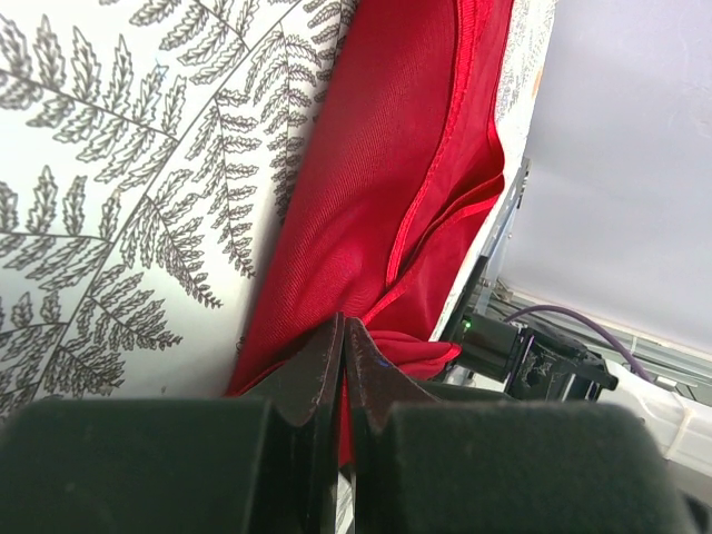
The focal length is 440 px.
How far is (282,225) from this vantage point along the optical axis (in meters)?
0.117

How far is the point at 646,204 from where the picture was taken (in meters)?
0.571

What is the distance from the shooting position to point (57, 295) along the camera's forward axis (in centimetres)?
6.7

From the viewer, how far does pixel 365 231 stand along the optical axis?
0.511 ft

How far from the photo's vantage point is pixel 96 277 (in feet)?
0.236

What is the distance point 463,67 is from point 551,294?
71.7cm

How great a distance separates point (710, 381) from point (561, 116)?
499mm

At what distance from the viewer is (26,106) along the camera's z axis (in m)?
0.055

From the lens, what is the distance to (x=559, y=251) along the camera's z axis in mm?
709

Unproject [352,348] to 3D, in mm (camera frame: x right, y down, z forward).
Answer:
(1, 19, 109)

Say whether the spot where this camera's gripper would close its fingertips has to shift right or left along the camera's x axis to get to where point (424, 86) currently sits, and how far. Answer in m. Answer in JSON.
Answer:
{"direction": "right", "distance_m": 0.026}

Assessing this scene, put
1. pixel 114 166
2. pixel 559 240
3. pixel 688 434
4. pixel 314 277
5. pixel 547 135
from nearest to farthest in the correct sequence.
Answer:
pixel 114 166 → pixel 314 277 → pixel 688 434 → pixel 547 135 → pixel 559 240

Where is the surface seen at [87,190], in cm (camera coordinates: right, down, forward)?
(-4.0, -1.2, 6.6)

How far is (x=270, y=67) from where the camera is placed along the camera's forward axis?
0.093 meters

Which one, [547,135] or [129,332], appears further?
[547,135]

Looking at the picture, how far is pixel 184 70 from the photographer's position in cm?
7.5

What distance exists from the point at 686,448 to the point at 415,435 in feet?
1.491

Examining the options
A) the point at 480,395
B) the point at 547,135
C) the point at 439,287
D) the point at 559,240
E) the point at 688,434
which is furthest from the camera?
the point at 559,240

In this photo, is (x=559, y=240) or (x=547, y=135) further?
(x=559, y=240)

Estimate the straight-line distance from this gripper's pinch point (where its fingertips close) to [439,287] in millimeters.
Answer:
152

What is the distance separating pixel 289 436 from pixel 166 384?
64 millimetres

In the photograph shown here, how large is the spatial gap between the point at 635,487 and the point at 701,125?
1.977 feet

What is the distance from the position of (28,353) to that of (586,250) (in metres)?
0.747

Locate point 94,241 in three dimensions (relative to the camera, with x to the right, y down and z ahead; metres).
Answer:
(-0.041, -0.005, 0.070)

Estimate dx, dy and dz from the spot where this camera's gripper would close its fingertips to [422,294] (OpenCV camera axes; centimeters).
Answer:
(4.3, -0.5, 9.6)

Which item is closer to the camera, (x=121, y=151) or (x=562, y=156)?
(x=121, y=151)

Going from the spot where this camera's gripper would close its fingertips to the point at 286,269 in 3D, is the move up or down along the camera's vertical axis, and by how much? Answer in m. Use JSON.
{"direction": "up", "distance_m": 0.018}
